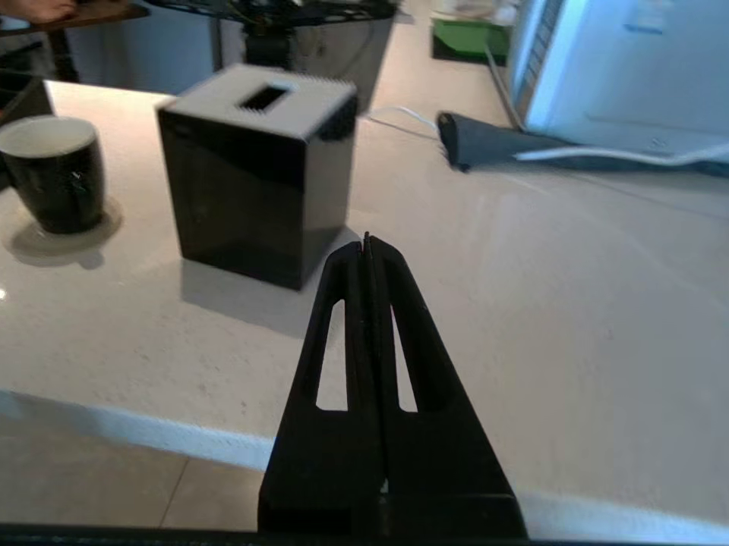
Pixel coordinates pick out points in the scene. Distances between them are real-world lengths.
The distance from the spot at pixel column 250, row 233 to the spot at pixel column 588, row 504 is 0.320 meters.
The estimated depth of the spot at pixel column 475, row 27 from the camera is 1.232 meters.
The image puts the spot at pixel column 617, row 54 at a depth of 0.666 meters.
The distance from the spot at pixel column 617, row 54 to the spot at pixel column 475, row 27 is 0.653 meters.
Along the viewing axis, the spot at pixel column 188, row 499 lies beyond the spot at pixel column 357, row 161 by 0.463 meters.
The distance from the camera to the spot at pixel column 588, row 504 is 0.328 meters.
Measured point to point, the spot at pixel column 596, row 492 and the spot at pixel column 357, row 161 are 0.468 meters apart.
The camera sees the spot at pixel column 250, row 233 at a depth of 0.423 meters.
